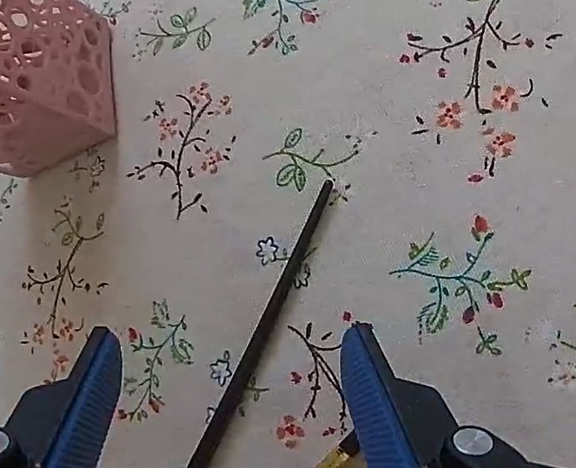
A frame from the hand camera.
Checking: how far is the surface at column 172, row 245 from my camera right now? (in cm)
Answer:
21.0
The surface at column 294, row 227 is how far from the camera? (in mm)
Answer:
190
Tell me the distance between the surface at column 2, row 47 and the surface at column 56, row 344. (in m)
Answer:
0.135
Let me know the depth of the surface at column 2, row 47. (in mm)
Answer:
175
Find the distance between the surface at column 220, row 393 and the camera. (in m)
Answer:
0.192
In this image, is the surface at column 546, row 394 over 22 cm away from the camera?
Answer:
no
